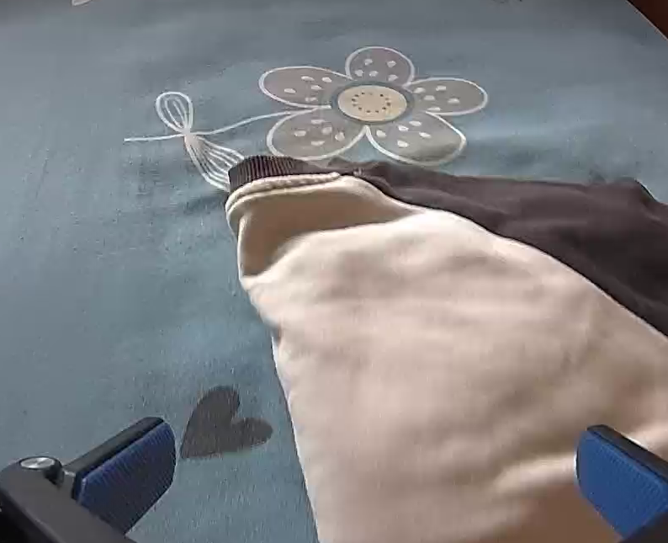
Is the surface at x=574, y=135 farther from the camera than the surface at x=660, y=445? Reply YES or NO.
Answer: YES
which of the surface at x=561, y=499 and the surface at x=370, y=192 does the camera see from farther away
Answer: the surface at x=370, y=192
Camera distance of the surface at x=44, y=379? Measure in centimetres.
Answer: about 29.6 centimeters
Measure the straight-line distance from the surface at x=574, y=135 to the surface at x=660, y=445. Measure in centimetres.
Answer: about 25.4 centimeters
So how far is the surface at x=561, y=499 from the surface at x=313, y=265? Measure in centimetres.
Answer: about 14.7 centimeters
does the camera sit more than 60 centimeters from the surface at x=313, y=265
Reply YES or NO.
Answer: NO
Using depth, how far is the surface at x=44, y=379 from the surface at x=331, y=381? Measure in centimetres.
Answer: about 15.6 centimeters
